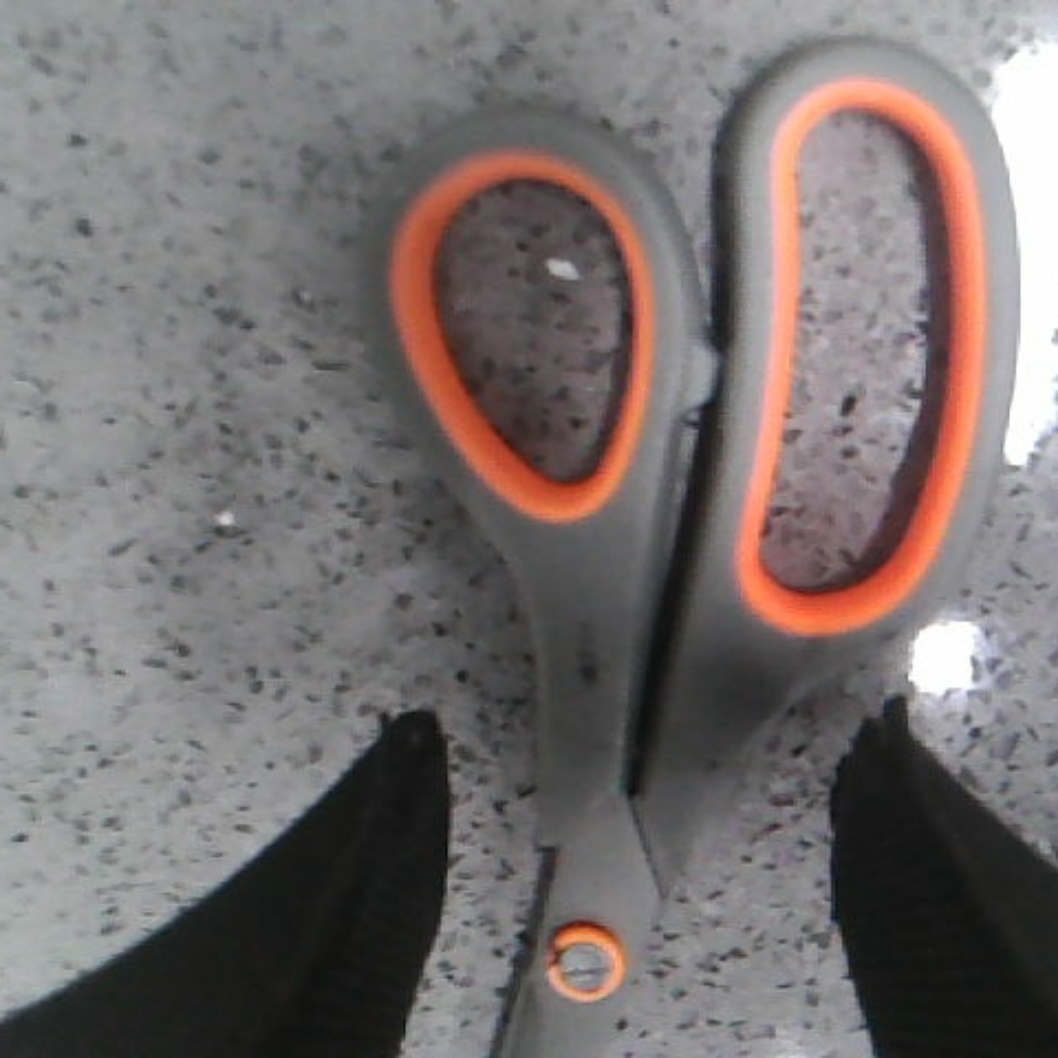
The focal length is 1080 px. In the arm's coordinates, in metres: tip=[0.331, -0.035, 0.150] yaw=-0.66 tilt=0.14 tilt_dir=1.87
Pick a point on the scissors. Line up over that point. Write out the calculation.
Scissors: at (673, 644)
Going straight down, the gripper lands at: (661, 701)
Offset right in the picture ≈ 0.000 m
Offset up in the picture ≈ 0.008 m
Picture right, in the arm's axes = (cos(yaw), sin(yaw)) = (cos(-0.66), sin(-0.66)) = (0.790, -0.613)
Picture up, in the arm's axes = (-sin(yaw), cos(yaw)) = (0.613, 0.790)
Move = offset right × picture right + offset up × picture up = 0.000 × (0.790, -0.613) + 0.008 × (0.613, 0.790) = (0.005, 0.006) m
Target = tip + move = (0.331, -0.035) + (0.005, 0.006) = (0.336, -0.029) m
Length of the move = √(0.005² + 0.006²) = 0.008 m
Already lined up (within 0.02 m)? 0.008 < 0.02, so yes
